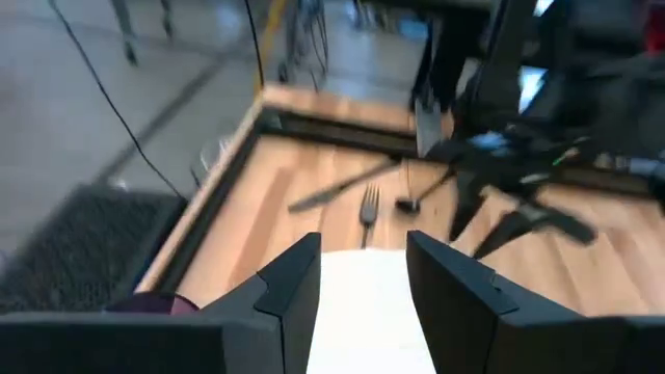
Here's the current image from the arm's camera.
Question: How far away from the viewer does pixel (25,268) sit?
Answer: roughly 604 mm

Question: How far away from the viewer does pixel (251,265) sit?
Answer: roughly 417 mm

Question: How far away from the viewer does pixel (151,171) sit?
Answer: roughly 1657 mm

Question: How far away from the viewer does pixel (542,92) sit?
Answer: roughly 328 mm

